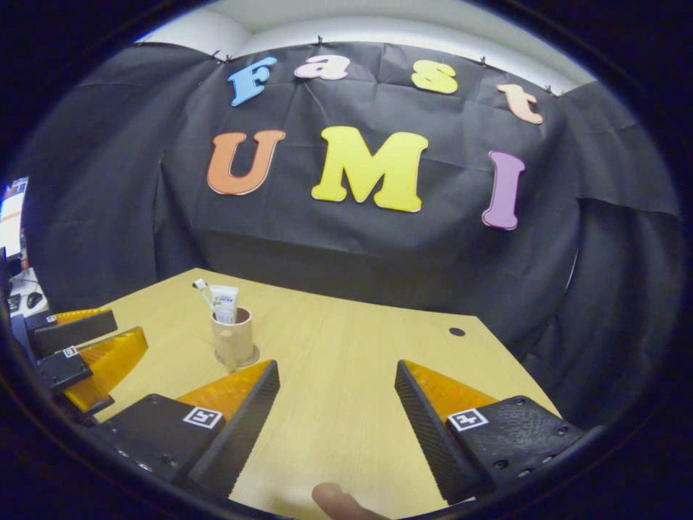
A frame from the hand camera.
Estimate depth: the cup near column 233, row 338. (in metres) 0.328 m
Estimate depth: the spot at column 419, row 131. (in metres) 0.559 m
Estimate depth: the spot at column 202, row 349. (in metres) 0.364 m
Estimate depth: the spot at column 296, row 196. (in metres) 0.644 m
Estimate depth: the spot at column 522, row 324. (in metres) 0.592 m
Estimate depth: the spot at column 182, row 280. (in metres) 0.652 m
